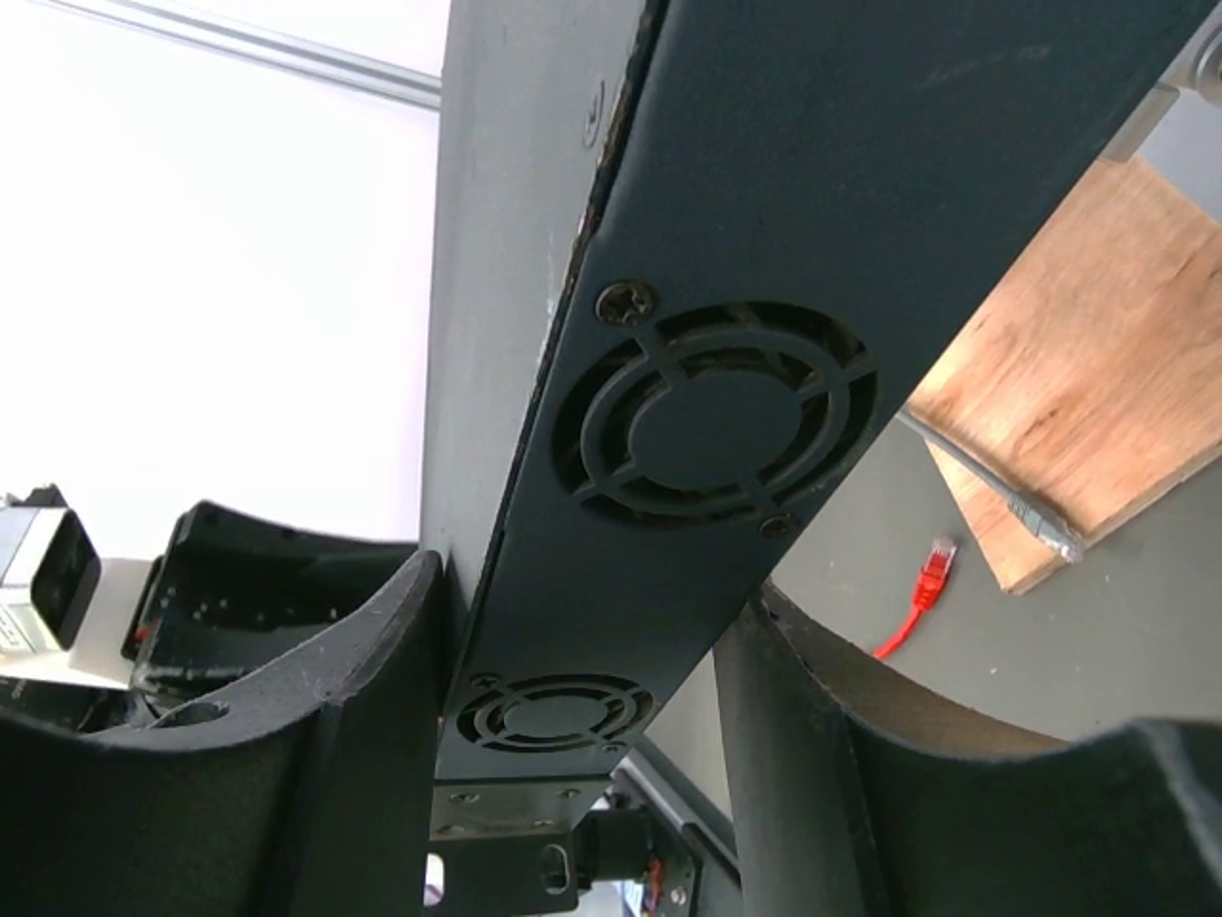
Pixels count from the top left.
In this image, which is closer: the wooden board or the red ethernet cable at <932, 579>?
The wooden board, by the look of it.
